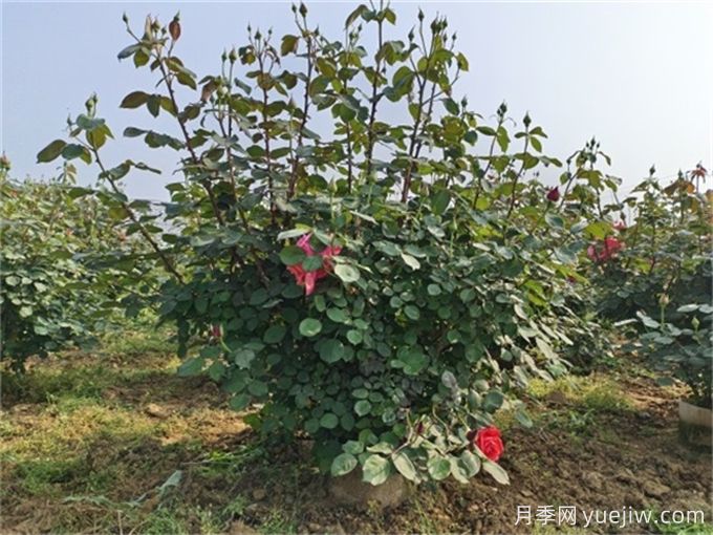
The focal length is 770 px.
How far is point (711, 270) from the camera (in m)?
2.678
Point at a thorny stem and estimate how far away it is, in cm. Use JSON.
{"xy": [135, 218], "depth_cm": 213.5}
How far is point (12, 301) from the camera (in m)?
2.928
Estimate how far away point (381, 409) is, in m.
1.970
